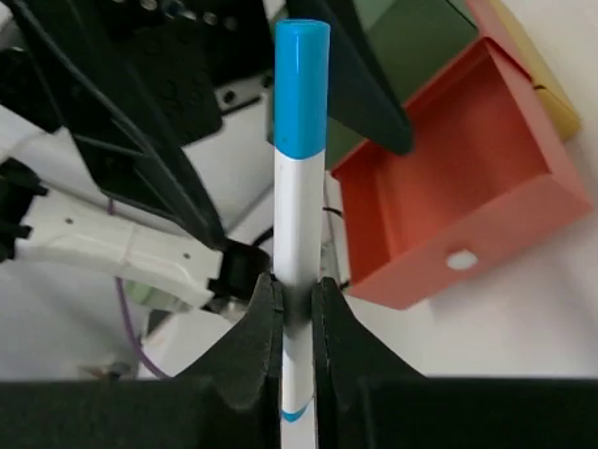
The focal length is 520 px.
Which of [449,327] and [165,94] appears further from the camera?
[449,327]

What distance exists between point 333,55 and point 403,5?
0.667ft

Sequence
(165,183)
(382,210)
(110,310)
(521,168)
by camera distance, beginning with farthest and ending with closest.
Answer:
(110,310) > (382,210) > (521,168) > (165,183)

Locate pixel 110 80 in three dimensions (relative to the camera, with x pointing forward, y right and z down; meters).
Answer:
(0.162, -0.059, -0.045)

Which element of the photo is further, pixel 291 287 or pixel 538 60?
pixel 538 60

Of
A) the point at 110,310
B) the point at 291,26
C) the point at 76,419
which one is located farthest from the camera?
the point at 110,310

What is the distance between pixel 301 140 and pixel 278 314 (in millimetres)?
41

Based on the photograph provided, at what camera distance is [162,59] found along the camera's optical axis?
0.665 ft

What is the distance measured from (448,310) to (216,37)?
1.224ft

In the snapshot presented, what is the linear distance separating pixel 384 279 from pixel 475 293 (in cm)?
12.8

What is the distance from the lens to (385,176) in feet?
1.73

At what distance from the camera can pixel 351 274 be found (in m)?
0.43

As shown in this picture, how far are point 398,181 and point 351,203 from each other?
0.207 ft

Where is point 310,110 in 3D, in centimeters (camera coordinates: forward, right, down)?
(11.9, 0.3, -2.7)

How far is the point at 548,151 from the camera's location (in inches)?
13.03

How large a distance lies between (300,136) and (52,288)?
1.20 m

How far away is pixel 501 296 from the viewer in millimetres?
455

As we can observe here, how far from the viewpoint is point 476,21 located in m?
0.38

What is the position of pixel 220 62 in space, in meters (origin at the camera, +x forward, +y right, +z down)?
(0.221, -0.034, -0.070)

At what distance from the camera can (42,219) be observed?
499mm

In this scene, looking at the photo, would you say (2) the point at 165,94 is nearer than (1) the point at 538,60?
Yes

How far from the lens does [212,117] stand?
22.2cm

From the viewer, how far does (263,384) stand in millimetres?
77
